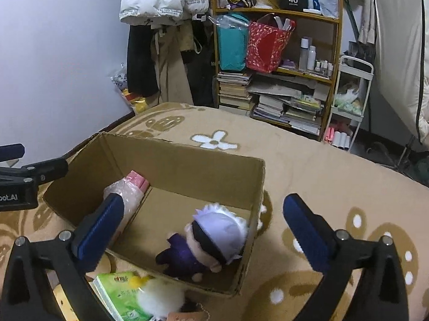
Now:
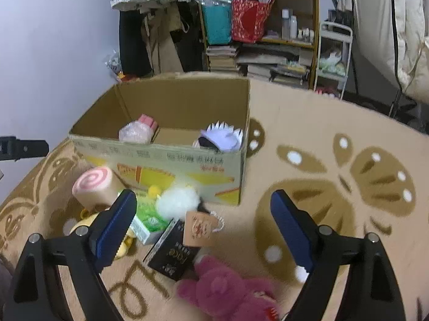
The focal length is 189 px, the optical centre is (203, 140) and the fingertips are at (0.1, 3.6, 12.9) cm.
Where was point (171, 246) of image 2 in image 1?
out of view
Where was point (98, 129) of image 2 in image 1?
[79, 186]
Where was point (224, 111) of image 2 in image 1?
[228, 187]
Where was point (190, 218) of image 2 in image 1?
[172, 318]
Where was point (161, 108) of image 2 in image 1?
[155, 169]
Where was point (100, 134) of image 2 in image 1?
[80, 195]
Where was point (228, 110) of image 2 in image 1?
[233, 187]
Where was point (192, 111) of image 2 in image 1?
[190, 180]
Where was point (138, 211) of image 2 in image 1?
[117, 301]
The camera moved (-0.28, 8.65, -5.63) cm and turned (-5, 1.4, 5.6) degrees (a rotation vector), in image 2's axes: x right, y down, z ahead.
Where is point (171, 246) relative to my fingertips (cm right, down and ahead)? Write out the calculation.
In image 1: out of view, so can't triangulate
Estimated depth ≈ 17.3 cm
Right of the camera ≈ -3.4 cm
Down from the camera ≈ 11.1 cm
Offset = (right, down, depth) - fingertips = (-3.4, 11.1, 17.3) - (0.1, 3.6, 12.9) = (-3.5, 7.5, 4.4) cm
Between the fingers? no
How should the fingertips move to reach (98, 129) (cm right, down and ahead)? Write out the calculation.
In image 1: (79, 186)
Lens distortion: too large to triangulate
Estimated depth ≈ 28.8 cm
Right of the camera ≈ -18.1 cm
Down from the camera ≈ -1.9 cm
Offset = (right, down, depth) - fingertips = (-18.1, -1.9, 28.8) - (0.1, 3.6, 12.9) = (-18.2, -5.5, 15.9) cm
Between the fingers? no
